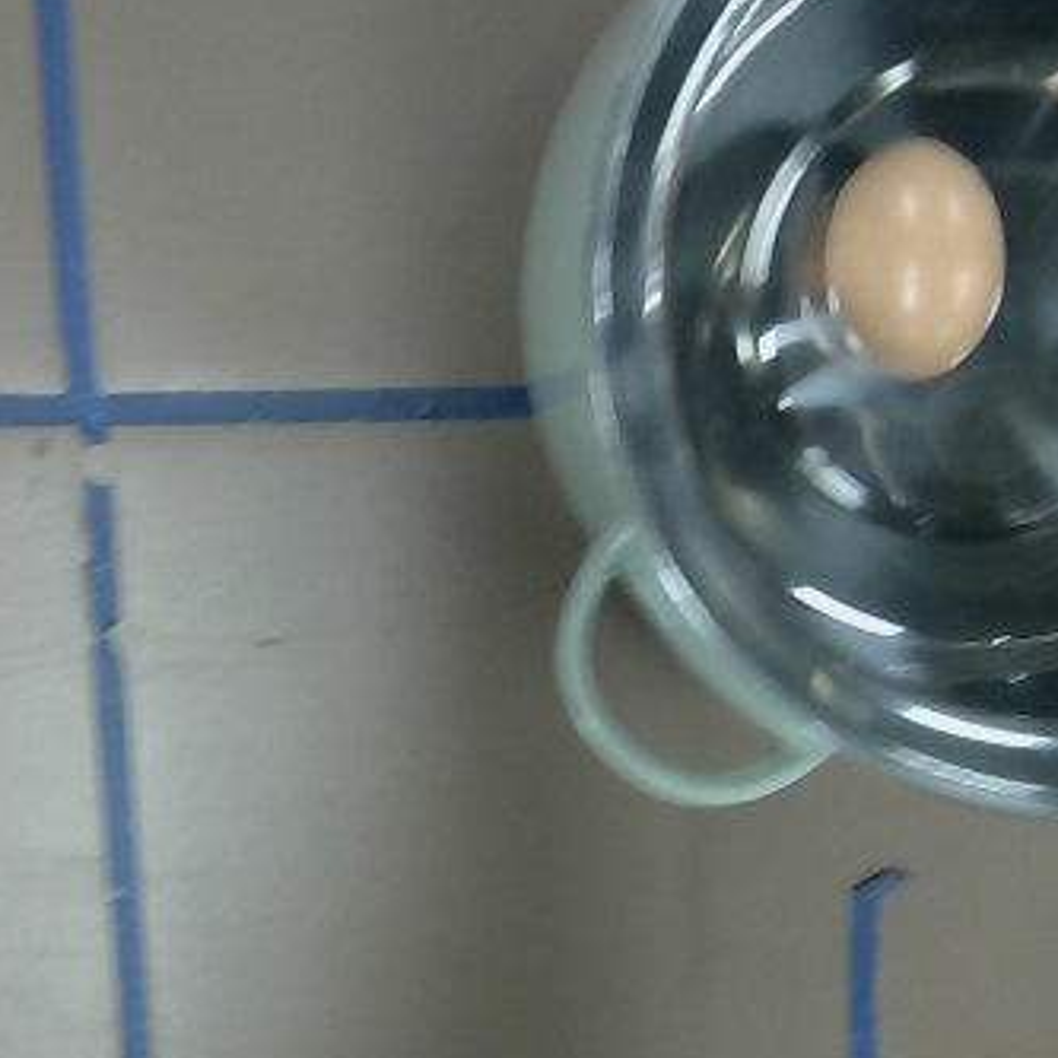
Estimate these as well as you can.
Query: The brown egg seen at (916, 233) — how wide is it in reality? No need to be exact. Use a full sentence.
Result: To fit around the brown egg seen at (916, 233), the fingers should spread 5 centimetres.
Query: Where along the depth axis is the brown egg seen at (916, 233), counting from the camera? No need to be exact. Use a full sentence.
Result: From the lens, the brown egg seen at (916, 233) is about 35 centimetres away.
